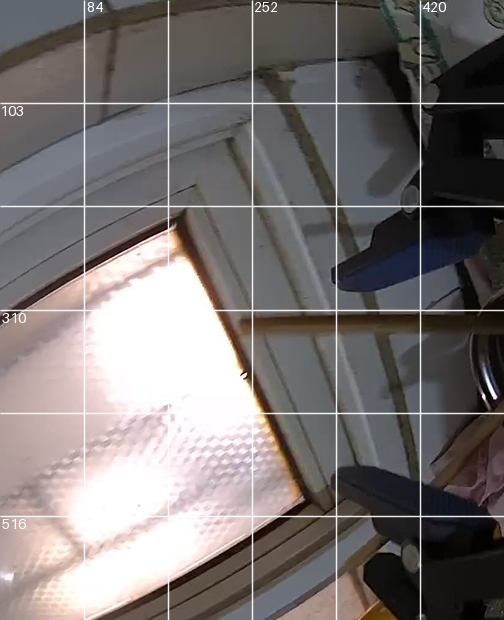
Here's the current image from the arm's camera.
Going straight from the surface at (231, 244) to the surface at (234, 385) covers 13.0 cm.
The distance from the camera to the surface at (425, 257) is 8.5 cm.
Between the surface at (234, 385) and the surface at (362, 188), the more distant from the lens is the surface at (234, 385).
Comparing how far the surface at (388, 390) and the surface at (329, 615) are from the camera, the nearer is the surface at (388, 390).
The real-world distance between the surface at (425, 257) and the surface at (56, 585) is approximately 43.6 cm.
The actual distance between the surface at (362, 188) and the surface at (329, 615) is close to 48.2 cm.
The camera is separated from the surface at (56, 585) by 27.7 cm.
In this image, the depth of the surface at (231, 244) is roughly 29.7 cm.
